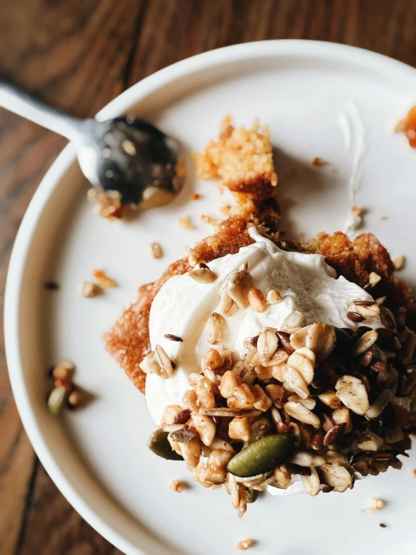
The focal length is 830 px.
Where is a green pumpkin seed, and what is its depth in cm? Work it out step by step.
Pixel: (262, 456)
Opposite edges: (228, 471), (294, 440)
Apparent size = √((294 − 228)² + (471 − 440)²) = 73 px
Actual size ≈ 1.5 cm
Distance = focal length × actual size / apparent size = 830 × 1.5 / 73 = 17.1 cm
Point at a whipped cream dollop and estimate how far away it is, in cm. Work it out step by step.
Pixel: (204, 299)
Opposite edges: (152, 348), (333, 269)
Apparent size = √((333 − 152)² + (348 − 269)²) = 197 px
Actual size ≈ 4.6 cm
Distance = focal length × actual size / apparent size = 830 × 4.6 / 197 = 19.4 cm
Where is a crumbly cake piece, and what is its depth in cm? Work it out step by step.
Pixel: (235, 237)
Opposite edges: (104, 336), (372, 235)
Apparent size = √((372 − 104)² + (336 − 235)²) = 286 px
Actual size ≈ 7.5 cm
Distance = focal length × actual size / apparent size = 830 × 7.5 / 286 = 21.8 cm
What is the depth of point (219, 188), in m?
0.226
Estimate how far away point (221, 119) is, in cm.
22.9
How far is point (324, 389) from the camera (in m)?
0.178
